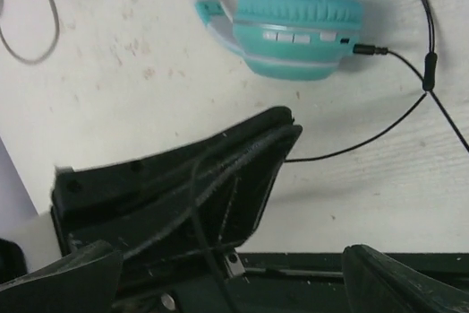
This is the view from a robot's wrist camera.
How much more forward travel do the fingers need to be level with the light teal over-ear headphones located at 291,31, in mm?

148

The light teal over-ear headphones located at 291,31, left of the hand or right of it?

right

